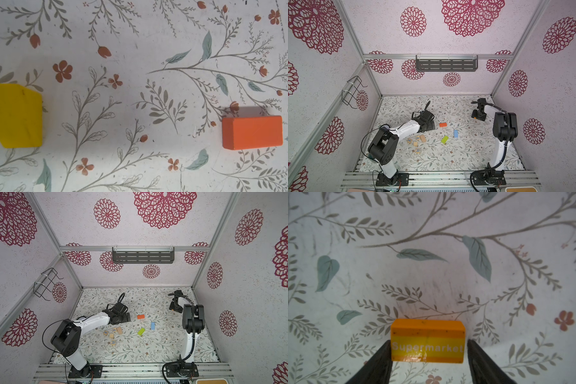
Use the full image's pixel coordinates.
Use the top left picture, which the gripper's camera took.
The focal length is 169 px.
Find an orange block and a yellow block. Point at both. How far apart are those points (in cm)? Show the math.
Orange block: at (251, 132), depth ≈ 16.6 cm
Yellow block: at (9, 115), depth ≈ 11.5 cm
Offset across the image ≈ 20.0 cm
Depth offset = 16.6 − 11.5 = 5.1 cm
Total distance = √(offset across the image² + depth offset²) = √(20.0² + 5.1²) = 20.6 cm
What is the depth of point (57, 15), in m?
0.14
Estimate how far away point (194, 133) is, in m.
0.17
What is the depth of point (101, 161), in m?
0.15
